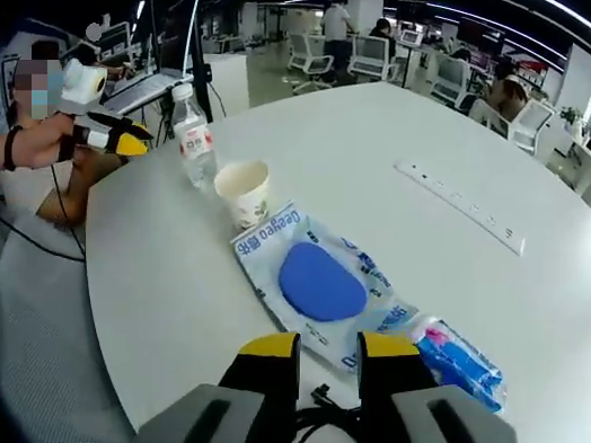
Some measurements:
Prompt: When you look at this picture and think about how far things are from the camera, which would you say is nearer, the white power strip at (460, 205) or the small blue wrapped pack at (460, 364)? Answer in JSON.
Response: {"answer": "small blue wrapped pack"}

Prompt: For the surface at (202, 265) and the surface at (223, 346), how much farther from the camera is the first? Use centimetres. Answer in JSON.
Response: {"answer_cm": 6.9}

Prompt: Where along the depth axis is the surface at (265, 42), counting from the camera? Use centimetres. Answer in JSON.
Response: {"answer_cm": 443.1}

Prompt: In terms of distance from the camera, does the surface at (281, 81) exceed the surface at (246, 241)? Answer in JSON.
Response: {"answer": true}

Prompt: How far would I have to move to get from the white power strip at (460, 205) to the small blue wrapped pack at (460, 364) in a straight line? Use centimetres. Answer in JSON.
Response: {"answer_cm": 27.6}

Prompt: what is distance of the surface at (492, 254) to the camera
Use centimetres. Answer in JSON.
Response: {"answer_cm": 26.7}

